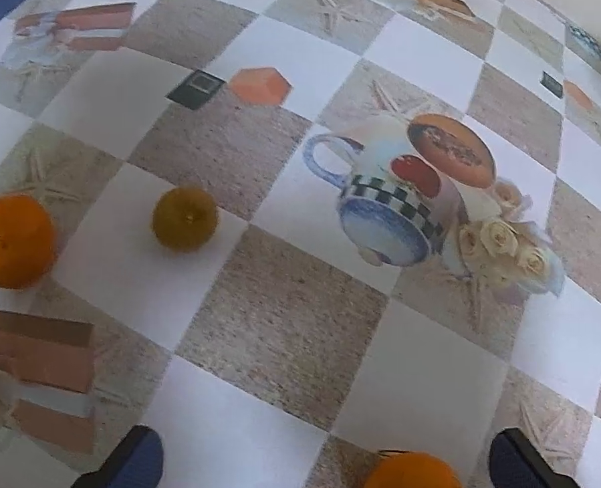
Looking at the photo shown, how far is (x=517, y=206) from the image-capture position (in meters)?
0.199

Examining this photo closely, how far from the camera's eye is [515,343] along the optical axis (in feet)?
0.559

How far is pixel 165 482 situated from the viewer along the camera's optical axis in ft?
0.419

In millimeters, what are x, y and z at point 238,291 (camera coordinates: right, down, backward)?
(-24, 19, -161)

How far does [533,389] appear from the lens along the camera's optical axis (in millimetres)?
163

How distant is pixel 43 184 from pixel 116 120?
0.152 ft

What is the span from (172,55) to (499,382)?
234 mm

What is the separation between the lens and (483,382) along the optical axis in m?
0.161

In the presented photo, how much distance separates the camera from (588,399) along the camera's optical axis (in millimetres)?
165

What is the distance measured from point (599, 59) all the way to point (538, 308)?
1.011 feet

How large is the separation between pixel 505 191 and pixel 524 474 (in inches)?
6.34

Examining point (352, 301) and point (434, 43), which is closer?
point (352, 301)

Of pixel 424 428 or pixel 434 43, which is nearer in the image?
pixel 424 428

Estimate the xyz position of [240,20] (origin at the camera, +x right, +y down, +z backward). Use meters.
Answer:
(-0.037, -0.135, -0.219)

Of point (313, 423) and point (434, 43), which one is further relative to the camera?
point (434, 43)

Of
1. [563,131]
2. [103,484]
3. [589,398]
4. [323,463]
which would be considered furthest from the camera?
[563,131]

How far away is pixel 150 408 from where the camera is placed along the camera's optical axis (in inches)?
5.43

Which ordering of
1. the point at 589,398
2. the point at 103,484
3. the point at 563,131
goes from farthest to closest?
1. the point at 563,131
2. the point at 589,398
3. the point at 103,484

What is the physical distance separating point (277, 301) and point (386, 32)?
18.6cm

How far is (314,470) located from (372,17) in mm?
260

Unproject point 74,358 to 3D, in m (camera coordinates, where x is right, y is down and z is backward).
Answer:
(-0.090, 0.041, -0.140)

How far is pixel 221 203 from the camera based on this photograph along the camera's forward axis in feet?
0.571

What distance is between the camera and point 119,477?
2.75 inches
